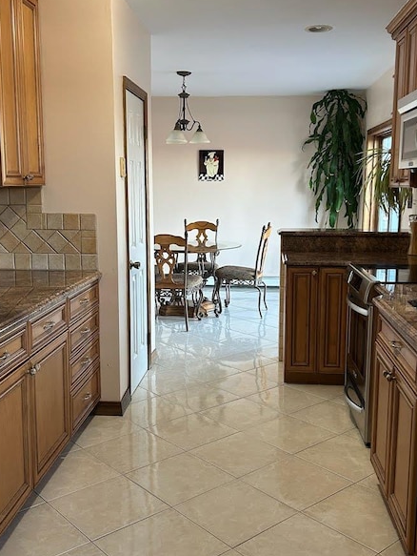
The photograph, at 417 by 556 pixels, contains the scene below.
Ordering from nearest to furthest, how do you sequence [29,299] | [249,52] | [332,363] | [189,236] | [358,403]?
[29,299]
[358,403]
[332,363]
[249,52]
[189,236]

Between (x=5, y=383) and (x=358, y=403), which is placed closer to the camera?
(x=5, y=383)

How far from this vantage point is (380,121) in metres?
6.35

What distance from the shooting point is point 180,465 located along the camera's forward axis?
2.94 metres

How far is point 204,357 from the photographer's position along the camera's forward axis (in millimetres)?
4883

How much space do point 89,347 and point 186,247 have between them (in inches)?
92.8

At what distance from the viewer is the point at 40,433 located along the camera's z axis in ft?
8.44

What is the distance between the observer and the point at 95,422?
3.52 m

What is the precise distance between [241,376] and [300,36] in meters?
2.62

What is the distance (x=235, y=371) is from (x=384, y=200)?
7.93 ft

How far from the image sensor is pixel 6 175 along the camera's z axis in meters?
2.92

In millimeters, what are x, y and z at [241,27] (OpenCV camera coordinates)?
(234, -1782, 4146)

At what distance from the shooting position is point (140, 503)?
2.60 metres

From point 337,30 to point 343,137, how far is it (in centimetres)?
298

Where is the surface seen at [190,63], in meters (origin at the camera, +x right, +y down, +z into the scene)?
(-0.17, -2.02, 5.50)

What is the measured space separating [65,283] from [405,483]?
1.85 metres

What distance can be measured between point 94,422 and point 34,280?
0.98m

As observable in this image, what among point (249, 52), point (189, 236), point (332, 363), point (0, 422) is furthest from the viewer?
point (189, 236)

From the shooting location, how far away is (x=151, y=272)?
4.62m

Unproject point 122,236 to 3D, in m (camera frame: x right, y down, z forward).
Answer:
(-0.53, -0.26, 3.60)

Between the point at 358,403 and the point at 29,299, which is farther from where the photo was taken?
the point at 358,403

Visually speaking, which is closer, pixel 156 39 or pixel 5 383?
pixel 5 383

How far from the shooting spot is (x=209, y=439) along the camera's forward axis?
3.26m
